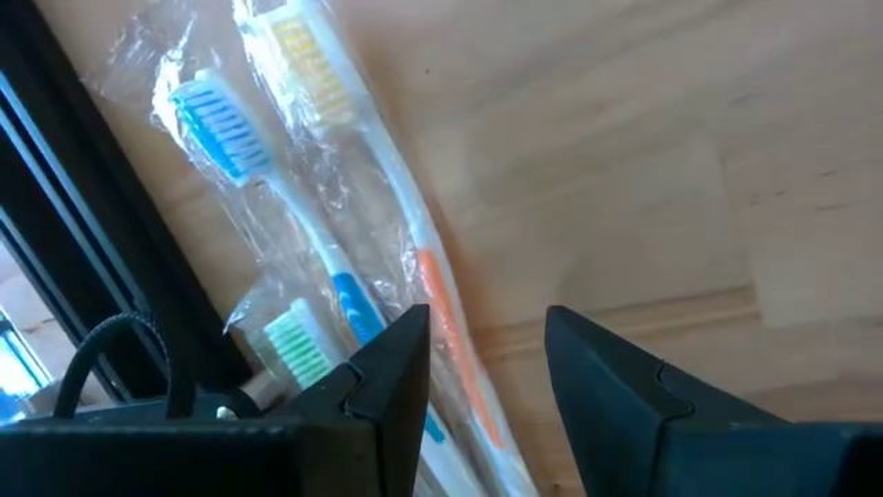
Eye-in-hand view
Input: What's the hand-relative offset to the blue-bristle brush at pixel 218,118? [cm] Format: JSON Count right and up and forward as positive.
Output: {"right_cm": -6.9, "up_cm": 4.9, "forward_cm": 2.3}
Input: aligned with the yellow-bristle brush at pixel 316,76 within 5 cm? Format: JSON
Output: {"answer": false}
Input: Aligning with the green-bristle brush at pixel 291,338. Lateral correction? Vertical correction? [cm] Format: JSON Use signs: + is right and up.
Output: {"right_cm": -5.8, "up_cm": -1.8}
